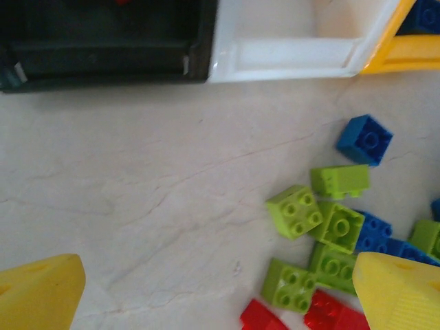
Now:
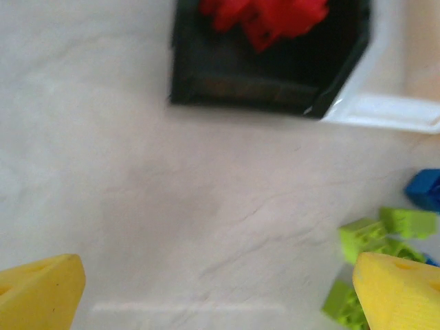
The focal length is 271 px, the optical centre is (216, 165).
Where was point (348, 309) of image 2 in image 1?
[286, 289]
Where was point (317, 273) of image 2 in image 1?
[250, 256]
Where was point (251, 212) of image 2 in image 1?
[156, 204]
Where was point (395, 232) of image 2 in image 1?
[326, 195]
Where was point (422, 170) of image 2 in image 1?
[351, 119]
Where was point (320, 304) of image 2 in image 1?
[257, 290]
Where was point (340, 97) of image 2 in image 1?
[218, 49]
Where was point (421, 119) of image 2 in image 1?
[330, 61]
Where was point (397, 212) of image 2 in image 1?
[323, 172]
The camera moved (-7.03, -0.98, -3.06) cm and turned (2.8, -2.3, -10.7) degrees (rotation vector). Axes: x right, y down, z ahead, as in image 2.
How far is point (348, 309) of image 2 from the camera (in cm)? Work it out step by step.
In image 1: (286, 289)
Lens distortion: small
Corrected for the turn = (286, 289) rotated by (-2.8, 2.3, 10.7) degrees = (273, 319)
Disparity in x = 273 - 348 = -75 px
Pixels from centre = 273 - 216 = 57 px
Depth = (focal length * move right - pixels from centre * move ahead) / disparity = (271 * (-7.03) - 57 * (-3.06)) / (-75) = (-1905.13 - (-174.42)) / (-75) = -1730.71 / (-75) = 23.1 cm
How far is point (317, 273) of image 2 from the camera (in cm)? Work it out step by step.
In image 1: (250, 256)
Lens distortion: small
Corrected for the turn = (250, 256) rotated by (-2.8, 2.3, 10.7) degrees = (243, 277)
Disparity in x = 243 - 317 = -74 px
Pixels from centre = 243 - 216 = 27 px
Depth = (focal length * move right - pixels from centre * move ahead) / disparity = (271 * (-7.03) - 27 * (-3.06)) / (-74) = (-1905.13 - (-82.62)) / (-74) = -1822.51 / (-74) = 24.6 cm
